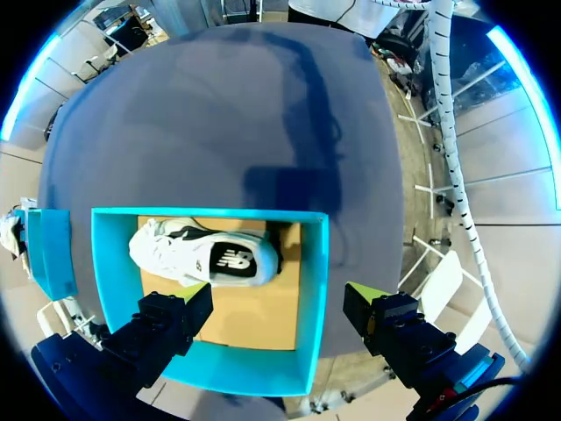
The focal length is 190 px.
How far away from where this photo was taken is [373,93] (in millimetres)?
362

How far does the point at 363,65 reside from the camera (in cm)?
36.6

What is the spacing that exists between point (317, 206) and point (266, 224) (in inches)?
4.04

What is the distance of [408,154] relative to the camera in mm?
1175

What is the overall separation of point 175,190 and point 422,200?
5.302 feet

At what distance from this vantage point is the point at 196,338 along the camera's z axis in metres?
0.320

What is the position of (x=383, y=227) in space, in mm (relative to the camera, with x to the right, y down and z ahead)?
(222, 28, 350)

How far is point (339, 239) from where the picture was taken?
13.61 inches

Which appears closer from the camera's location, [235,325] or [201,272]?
[201,272]

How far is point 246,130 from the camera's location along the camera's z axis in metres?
0.346

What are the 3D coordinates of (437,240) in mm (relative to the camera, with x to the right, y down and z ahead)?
(1340, 220, 1129)

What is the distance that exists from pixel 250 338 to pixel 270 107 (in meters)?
0.494

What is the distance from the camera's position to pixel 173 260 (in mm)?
238

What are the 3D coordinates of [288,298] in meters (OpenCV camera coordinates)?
(0.019, 0.163, 0.334)

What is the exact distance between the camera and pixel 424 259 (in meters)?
1.149

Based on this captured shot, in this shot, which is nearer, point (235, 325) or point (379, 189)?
point (235, 325)

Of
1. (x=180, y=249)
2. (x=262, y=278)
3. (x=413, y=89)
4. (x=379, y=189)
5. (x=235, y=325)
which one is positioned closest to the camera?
(x=262, y=278)

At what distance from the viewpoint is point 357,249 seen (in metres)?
0.347

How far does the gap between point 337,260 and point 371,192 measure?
15.6 centimetres

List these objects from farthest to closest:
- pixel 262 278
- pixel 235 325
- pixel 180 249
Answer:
pixel 235 325, pixel 180 249, pixel 262 278

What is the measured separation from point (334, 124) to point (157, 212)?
0.368m

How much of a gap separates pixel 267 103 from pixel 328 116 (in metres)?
0.134
